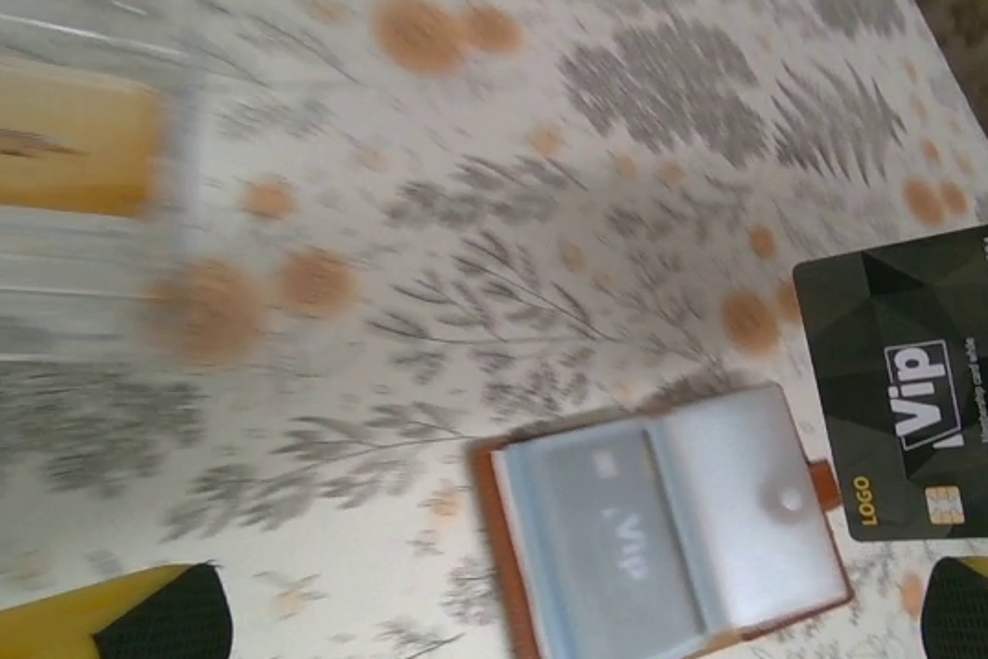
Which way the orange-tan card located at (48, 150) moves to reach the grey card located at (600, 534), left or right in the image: right.
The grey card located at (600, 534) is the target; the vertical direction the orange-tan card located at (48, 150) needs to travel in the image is down.
